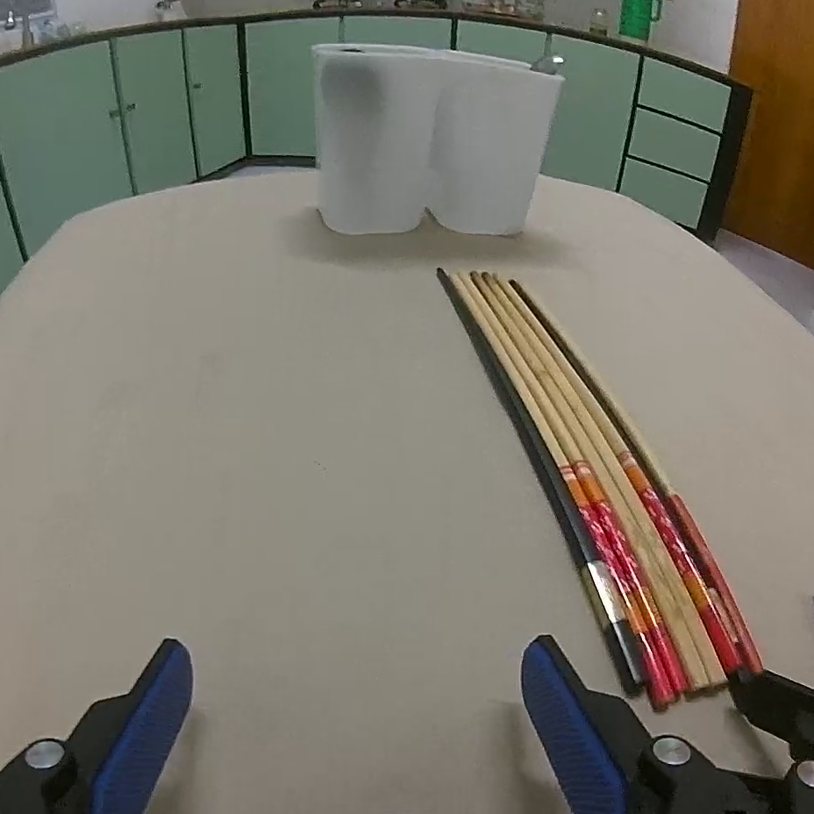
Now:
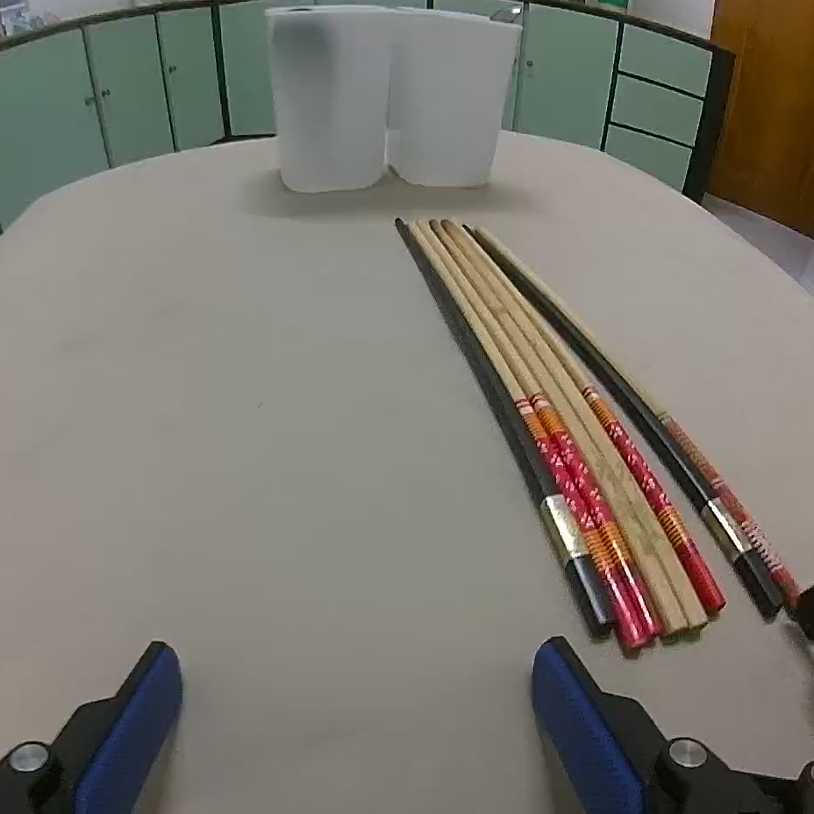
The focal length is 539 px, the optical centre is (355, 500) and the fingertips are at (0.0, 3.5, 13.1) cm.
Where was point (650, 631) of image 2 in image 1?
[677, 689]
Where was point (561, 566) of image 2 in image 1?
[600, 628]
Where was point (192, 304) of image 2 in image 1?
[242, 348]
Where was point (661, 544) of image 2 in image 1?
[687, 608]
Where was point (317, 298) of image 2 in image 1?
[365, 349]
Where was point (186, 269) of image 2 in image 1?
[233, 310]
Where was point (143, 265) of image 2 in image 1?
[189, 302]
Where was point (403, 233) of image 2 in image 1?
[445, 284]
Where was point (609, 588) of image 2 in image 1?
[643, 649]
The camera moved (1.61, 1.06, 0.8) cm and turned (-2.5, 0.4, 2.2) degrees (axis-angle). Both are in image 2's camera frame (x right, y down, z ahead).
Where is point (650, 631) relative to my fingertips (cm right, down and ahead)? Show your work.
In image 1: (677, 689)
Lens distortion: too large to triangulate
Estimated depth ~ 12.0 cm
Right of the camera ~ 7.6 cm
Down from the camera ~ 3.4 cm
Offset = (right, down, depth) - fingertips = (7.6, 3.4, 12.0) - (0.0, 3.5, 13.1) = (7.6, -0.1, -1.1) cm
Between the fingers? no
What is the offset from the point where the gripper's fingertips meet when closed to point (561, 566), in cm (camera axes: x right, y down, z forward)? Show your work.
In image 1: (600, 628)
Lens distortion: too large to triangulate
Estimated depth ~ 13.6 cm
Right of the camera ~ 5.5 cm
Down from the camera ~ 1.8 cm
Offset = (right, down, depth) - fingertips = (5.5, 1.8, 13.6) - (0.0, 3.5, 13.1) = (5.5, -1.7, 0.5) cm
Between the fingers? no
